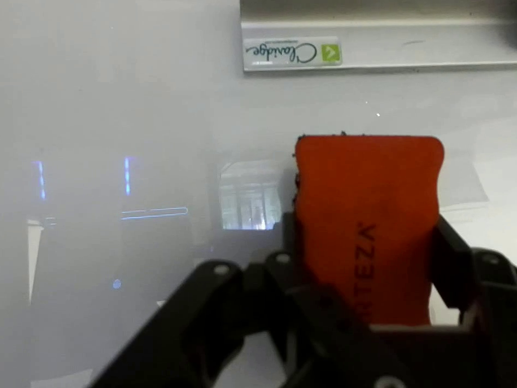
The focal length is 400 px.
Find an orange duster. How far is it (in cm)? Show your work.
Position in the image: (366, 180)
Edges: (296, 227), (434, 231)
Size in pixels = sqrt((434 - 296)^2 + (231 - 227)^2) = 138 px
Physical size: about 5.2 cm
Distance from the camera = focal length * physical size / size in pixels = 400 * 5.2 / 138 = 15.1 cm
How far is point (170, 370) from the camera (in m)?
0.08
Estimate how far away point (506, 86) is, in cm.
22.4
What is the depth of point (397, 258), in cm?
15.2
